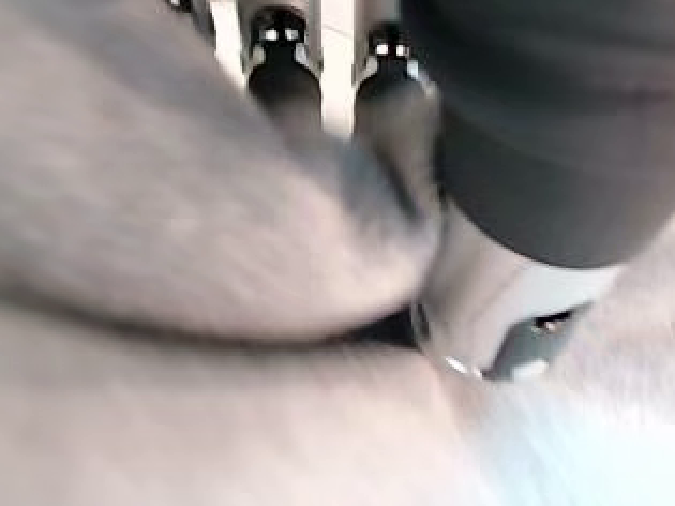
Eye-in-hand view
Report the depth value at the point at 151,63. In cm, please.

~10 centimetres

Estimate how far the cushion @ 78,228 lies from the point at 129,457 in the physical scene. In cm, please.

~5 centimetres

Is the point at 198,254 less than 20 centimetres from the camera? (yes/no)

yes

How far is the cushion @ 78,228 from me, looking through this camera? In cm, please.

~9 centimetres

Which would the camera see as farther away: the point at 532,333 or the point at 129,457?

the point at 129,457

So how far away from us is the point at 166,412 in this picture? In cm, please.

~11 centimetres

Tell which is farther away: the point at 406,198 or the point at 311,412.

the point at 311,412

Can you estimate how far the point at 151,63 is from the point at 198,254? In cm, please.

~3 centimetres

